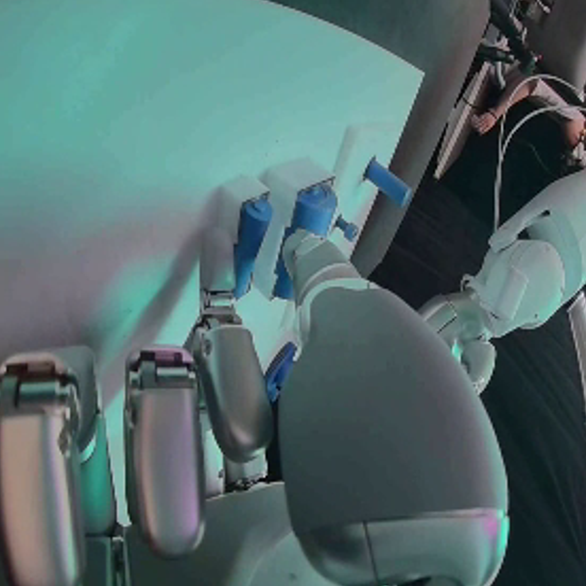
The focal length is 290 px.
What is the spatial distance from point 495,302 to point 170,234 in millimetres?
346

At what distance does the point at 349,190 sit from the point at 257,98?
142 mm

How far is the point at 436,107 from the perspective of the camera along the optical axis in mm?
407

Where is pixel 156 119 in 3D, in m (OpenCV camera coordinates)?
(-0.043, -0.046, 0.080)

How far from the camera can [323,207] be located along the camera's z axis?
0.15 m

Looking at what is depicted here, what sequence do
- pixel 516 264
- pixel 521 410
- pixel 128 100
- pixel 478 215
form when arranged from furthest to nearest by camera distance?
pixel 478 215
pixel 521 410
pixel 516 264
pixel 128 100

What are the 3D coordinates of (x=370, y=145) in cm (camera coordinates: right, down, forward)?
(6.8, -10.3, 23.4)

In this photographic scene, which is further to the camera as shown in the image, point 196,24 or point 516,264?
point 516,264

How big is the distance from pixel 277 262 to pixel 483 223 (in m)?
2.48

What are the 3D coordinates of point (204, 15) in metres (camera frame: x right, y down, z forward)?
(-0.026, -0.072, 0.074)

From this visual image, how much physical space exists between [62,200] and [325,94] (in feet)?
0.45

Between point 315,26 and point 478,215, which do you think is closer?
point 315,26

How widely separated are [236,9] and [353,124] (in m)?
0.13

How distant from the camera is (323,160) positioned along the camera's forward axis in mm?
187

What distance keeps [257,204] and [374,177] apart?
162 mm

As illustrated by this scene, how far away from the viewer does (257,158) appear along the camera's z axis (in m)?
0.13

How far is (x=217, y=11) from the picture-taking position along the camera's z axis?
76mm

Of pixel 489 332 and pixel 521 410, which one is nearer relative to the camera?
pixel 489 332

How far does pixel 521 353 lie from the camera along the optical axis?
4.571 feet

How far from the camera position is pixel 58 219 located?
0.07 metres

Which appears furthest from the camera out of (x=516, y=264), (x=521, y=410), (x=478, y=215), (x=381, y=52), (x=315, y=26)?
(x=478, y=215)

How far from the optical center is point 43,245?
6.5 centimetres

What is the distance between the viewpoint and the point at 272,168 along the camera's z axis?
145 mm
